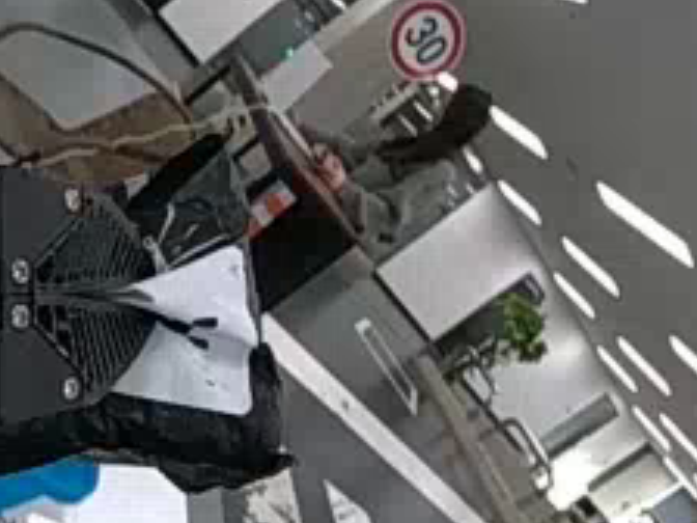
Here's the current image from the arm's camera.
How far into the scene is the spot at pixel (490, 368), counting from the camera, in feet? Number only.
26.0
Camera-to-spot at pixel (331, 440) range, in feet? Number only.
12.9
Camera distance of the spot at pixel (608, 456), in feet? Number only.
24.3
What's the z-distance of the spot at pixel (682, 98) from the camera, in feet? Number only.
12.0
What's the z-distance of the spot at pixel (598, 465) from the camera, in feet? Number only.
24.2
